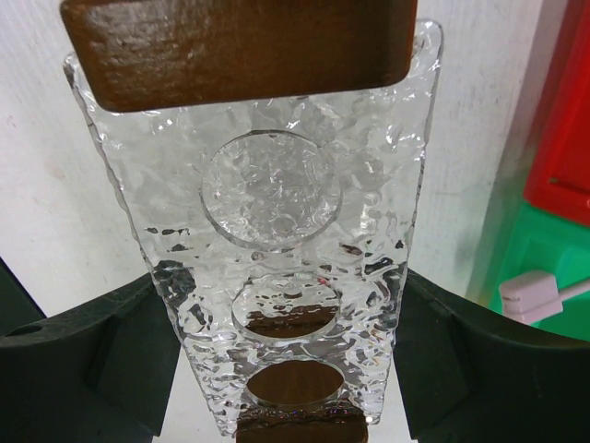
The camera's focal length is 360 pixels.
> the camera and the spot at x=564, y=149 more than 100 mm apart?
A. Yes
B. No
A.
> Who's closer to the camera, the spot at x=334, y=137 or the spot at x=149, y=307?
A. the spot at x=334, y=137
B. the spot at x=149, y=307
A.
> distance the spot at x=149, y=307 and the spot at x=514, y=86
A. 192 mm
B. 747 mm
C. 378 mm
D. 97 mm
A.
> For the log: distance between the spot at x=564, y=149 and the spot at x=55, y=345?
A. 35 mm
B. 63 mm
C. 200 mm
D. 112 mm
C.
